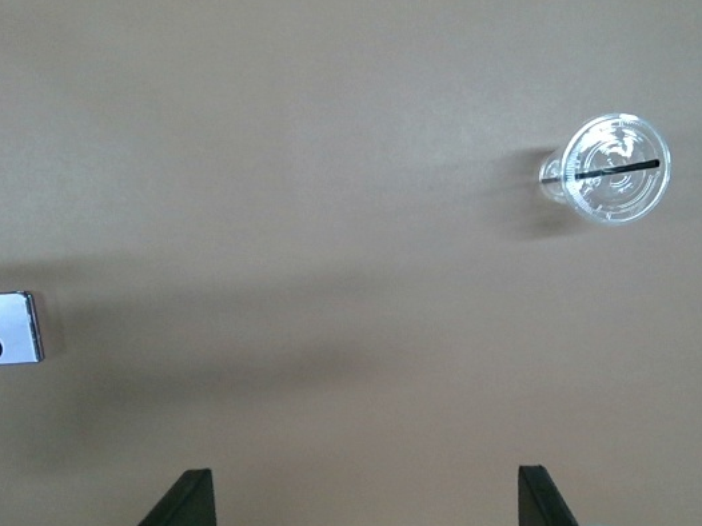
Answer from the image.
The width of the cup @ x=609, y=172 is 97 mm.
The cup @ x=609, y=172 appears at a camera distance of 460 mm.
